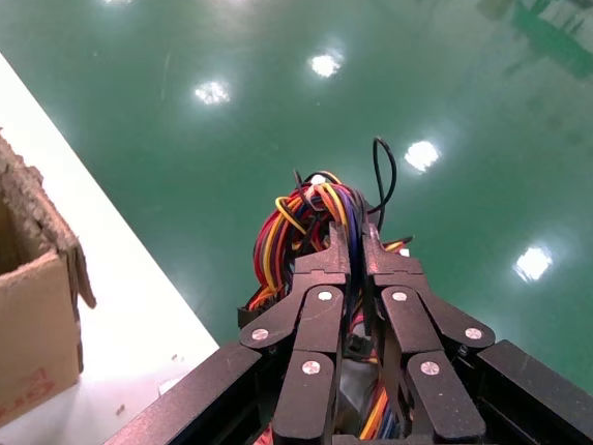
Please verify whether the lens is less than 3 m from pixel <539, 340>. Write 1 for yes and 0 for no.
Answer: 1
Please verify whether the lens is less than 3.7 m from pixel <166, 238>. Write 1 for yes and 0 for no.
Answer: 1
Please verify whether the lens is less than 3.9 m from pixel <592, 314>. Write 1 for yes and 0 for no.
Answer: 1
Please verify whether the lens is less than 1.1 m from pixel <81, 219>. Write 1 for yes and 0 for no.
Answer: 1
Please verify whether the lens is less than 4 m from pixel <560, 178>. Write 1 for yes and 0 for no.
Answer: 1
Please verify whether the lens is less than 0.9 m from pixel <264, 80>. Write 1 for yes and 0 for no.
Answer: 0
